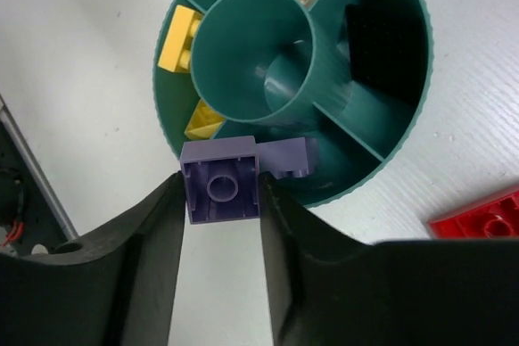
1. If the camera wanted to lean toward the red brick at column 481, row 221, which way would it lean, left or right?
Right
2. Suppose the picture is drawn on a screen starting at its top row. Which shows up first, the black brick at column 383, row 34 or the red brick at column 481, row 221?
The black brick
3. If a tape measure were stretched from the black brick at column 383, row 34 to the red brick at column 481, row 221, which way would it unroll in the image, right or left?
Right
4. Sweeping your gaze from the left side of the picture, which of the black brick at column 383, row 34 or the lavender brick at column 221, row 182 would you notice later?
The black brick
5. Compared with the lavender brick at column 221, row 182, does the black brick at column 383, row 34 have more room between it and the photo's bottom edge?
Yes
